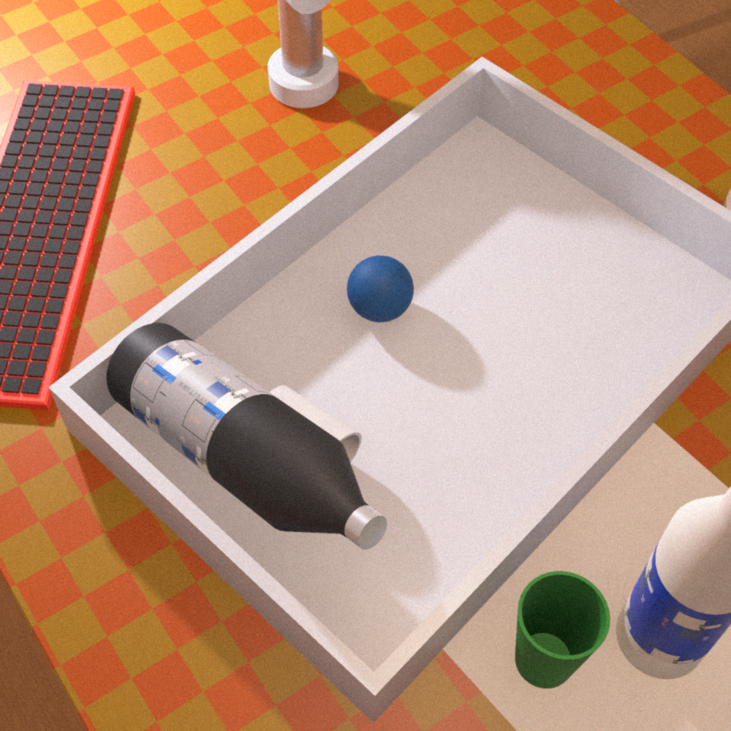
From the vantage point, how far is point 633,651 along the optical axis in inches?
36.13

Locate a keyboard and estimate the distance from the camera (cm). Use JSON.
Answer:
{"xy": [50, 223], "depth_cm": 117.7}

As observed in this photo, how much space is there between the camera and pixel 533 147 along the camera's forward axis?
49.11 inches

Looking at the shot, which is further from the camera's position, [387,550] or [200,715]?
[387,550]

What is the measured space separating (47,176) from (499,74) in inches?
19.97

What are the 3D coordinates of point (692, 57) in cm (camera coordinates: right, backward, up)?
(71.0, -241.2, 66.9)

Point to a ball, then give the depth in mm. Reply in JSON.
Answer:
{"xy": [380, 289], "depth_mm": 1071}

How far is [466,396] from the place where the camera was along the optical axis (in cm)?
107.5

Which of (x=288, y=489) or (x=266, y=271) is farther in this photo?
(x=266, y=271)

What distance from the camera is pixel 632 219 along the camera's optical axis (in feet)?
3.937

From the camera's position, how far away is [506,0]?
1.401m

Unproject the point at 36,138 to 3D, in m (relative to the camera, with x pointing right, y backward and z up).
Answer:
(-0.368, -1.240, 0.253)

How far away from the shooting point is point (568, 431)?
1.055 meters

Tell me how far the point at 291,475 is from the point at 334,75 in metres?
0.590

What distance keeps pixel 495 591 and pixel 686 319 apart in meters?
0.361

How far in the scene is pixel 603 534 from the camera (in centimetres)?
99.9

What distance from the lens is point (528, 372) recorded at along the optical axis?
1091 millimetres

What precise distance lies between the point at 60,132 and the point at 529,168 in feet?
1.732

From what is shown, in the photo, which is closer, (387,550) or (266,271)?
(387,550)
